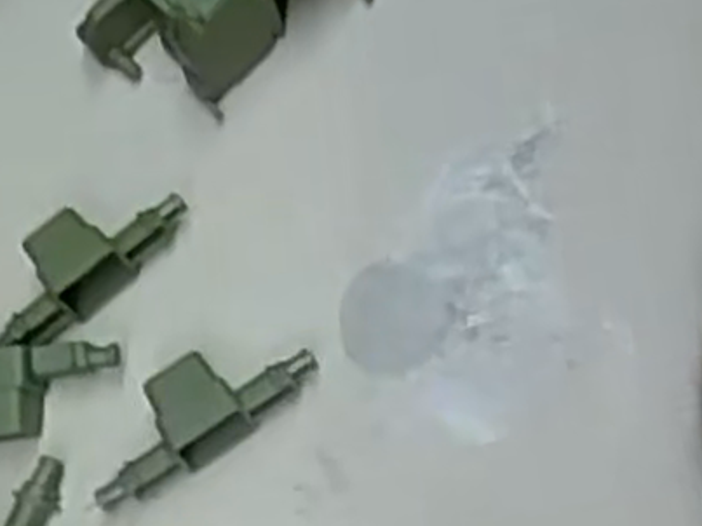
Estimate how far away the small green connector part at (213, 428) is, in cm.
34.8
